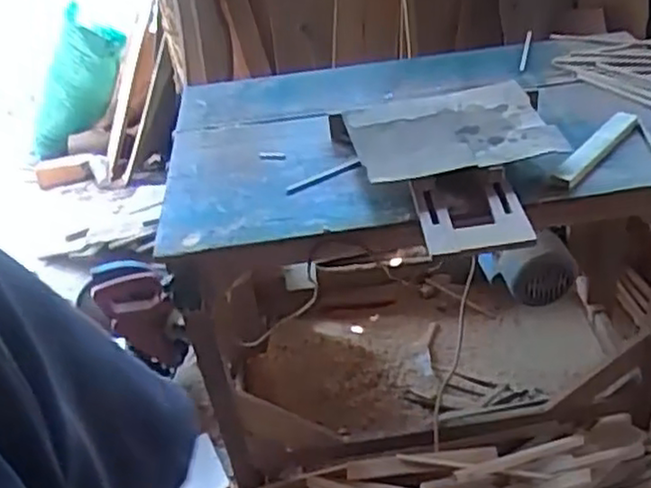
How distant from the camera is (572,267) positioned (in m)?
1.679

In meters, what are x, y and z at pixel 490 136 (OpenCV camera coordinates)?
(0.321, -0.209, 1.362)

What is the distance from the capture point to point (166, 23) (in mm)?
2585

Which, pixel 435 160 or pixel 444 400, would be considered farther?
pixel 444 400

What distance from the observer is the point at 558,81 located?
1.632 metres

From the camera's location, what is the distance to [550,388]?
6.043 feet

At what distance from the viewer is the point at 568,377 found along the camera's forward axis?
6.013 feet

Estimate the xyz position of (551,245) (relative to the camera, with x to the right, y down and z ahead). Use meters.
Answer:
(0.542, 0.004, 1.665)

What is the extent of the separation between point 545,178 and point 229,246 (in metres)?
0.598

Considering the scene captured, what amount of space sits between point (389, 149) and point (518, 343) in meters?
0.827

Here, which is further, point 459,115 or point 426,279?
point 426,279

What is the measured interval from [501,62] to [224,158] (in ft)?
2.323

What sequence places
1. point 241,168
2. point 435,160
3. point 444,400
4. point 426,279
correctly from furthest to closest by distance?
point 426,279, point 444,400, point 241,168, point 435,160

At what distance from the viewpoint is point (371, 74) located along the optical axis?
1769mm

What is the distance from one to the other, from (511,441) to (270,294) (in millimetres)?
678

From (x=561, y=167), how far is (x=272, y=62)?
1.474 meters

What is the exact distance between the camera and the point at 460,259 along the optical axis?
202.7cm

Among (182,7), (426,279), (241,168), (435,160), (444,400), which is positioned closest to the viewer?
(435,160)

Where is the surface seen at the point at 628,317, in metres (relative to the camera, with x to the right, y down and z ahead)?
(0.910, 0.219, 2.069)

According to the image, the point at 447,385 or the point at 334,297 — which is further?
the point at 334,297

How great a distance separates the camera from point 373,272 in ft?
6.940

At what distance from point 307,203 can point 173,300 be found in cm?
31.4

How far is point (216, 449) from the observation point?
1844 mm
